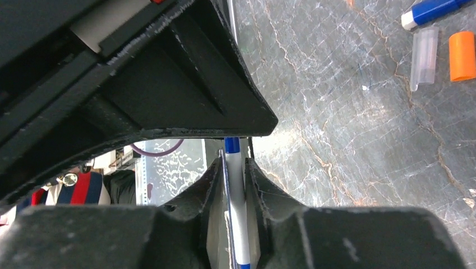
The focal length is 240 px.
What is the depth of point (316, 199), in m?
0.252
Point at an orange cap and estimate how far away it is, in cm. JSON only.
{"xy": [461, 39], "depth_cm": 15.7}
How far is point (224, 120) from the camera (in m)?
0.117
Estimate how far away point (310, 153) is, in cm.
25.9
